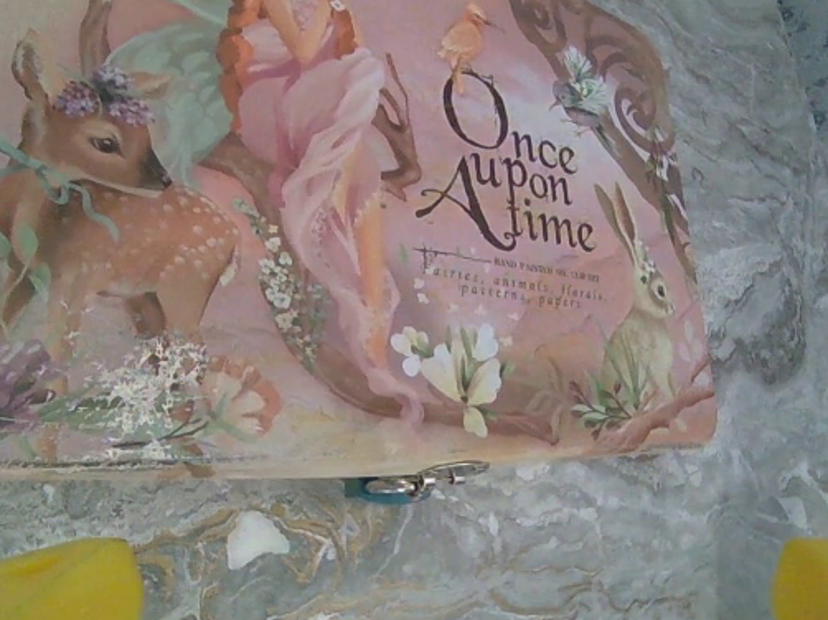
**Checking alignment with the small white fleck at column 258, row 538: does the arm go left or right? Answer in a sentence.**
The side of the gripper that the small white fleck at column 258, row 538 is on is the left.

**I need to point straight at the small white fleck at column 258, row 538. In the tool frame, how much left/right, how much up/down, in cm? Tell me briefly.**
You'd move 6.6 centimetres to the left and 8.6 centimetres down.

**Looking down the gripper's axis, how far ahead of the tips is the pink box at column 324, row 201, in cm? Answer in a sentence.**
The forward distance from the fingertips along the tool axis to the pink box at column 324, row 201 is 9.4 centimetres.

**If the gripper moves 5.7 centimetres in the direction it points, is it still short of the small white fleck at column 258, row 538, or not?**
yes

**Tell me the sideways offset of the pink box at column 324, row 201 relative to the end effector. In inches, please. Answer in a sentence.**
The lateral shift required before the jaws line up with the pink box at column 324, row 201 is 1.3 inches to the left.

